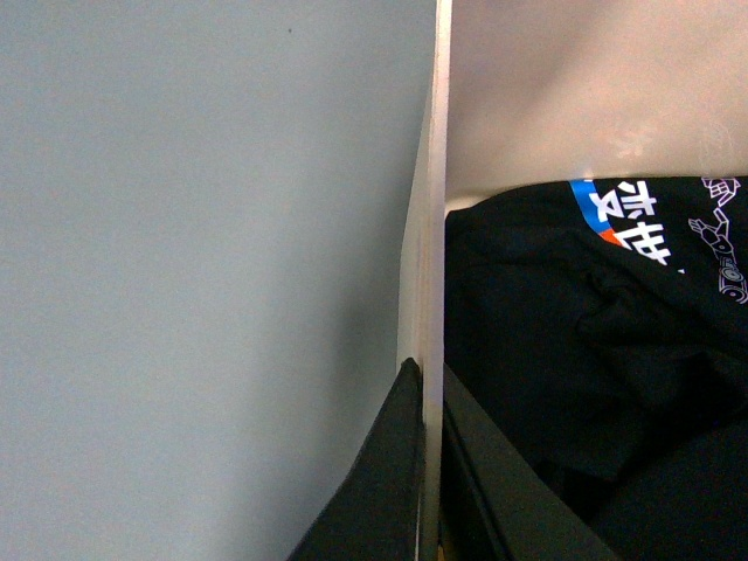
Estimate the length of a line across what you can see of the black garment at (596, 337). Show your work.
Physical span ≈ 20.5 cm
Edge pixels: (596, 180), (596, 516)
Span in pixels = 516 − 180 = 336 px
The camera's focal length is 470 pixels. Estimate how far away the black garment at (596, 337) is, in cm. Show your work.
Depth = focal length × physical span / span in pixels = 470 × 20.5 / 336 = 28.7 cm
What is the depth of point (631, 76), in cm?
20.9
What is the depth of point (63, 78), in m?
0.404
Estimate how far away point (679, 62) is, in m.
0.202
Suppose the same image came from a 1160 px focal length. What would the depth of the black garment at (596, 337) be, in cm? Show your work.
Depth = focal length × physical span / span in pixels = 1160 × 20.5 / 336 = 70.8 cm
